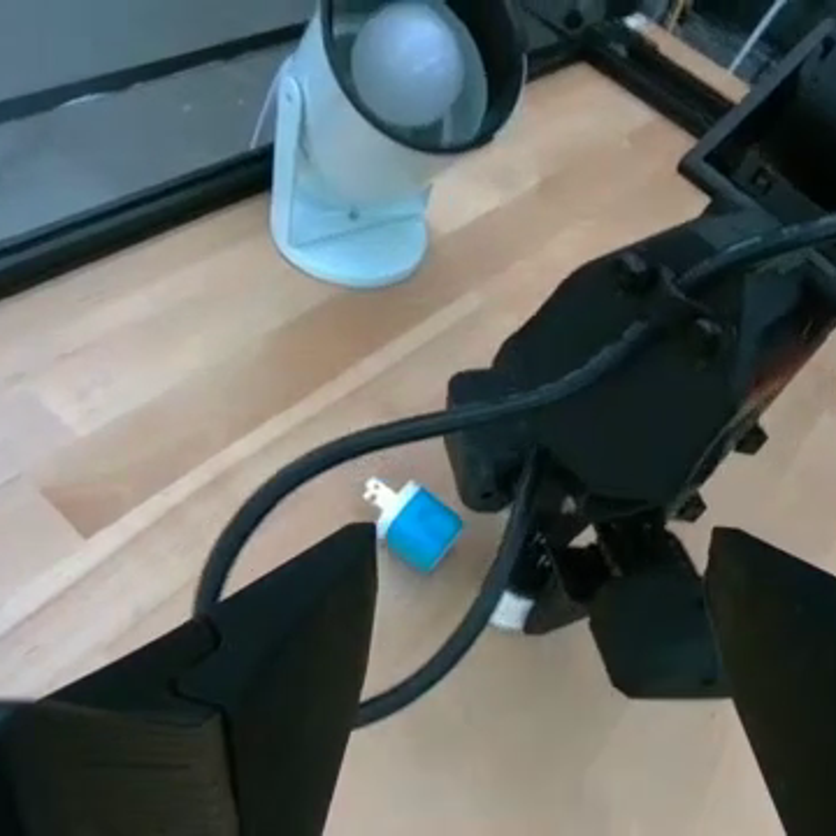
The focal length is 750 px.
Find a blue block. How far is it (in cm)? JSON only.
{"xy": [421, 528], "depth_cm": 36.0}
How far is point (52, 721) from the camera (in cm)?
3.8
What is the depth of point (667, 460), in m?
0.205
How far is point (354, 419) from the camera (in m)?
0.423
